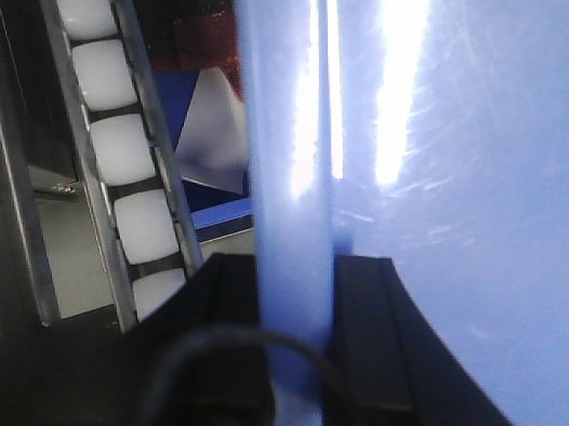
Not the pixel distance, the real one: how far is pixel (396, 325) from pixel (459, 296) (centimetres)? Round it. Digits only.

8

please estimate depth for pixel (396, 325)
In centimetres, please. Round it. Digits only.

9

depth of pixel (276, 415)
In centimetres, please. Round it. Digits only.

10

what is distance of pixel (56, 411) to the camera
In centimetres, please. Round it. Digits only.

6

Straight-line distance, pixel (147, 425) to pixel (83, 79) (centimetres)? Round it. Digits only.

21

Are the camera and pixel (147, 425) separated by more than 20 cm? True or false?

false

